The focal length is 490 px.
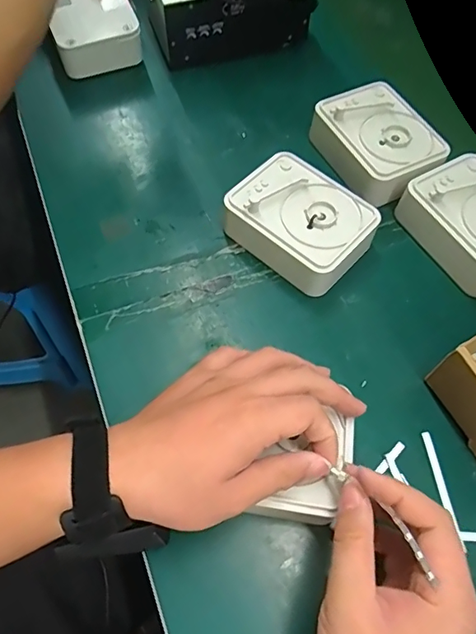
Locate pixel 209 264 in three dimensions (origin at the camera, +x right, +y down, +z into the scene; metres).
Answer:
(-0.027, -0.051, 0.475)

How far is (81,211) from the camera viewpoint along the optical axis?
0.506 metres

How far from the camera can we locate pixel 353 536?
0.967ft

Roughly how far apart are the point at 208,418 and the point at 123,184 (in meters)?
0.319

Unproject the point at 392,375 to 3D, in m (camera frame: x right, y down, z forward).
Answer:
(0.135, 0.051, 0.430)

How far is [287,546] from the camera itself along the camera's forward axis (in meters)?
0.360

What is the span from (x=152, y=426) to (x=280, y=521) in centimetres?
13.5

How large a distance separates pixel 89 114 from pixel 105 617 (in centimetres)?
54.6

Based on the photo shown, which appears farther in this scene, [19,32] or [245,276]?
[245,276]

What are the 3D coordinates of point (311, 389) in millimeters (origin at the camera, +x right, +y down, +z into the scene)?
(50, 49, 334)

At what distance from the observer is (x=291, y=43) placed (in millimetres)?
622

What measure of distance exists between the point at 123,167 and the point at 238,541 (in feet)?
1.269

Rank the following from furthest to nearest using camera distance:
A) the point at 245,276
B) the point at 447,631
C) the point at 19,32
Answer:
the point at 245,276
the point at 19,32
the point at 447,631

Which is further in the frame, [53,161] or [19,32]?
[53,161]

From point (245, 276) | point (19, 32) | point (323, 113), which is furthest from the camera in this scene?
point (323, 113)

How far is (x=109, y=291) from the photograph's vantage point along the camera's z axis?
0.457m

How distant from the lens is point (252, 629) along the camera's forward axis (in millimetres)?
336

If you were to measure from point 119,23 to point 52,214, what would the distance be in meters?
0.247

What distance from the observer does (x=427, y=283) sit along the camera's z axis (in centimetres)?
47.5

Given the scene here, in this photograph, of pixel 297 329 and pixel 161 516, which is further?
pixel 297 329

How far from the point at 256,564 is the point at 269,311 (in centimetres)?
20.9

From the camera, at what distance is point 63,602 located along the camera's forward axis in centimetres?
41.5

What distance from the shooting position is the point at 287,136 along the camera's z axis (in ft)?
1.849
